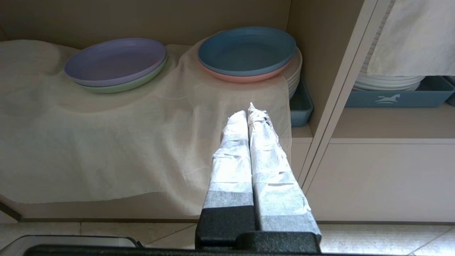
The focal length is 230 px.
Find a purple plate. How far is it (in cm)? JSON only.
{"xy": [115, 60], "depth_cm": 49.9}
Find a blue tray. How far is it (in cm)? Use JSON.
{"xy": [397, 99], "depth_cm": 48.4}
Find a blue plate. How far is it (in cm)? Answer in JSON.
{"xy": [247, 50], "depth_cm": 50.6}
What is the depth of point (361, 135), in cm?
44.6
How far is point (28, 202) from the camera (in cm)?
57.8
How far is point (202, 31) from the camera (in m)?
0.633
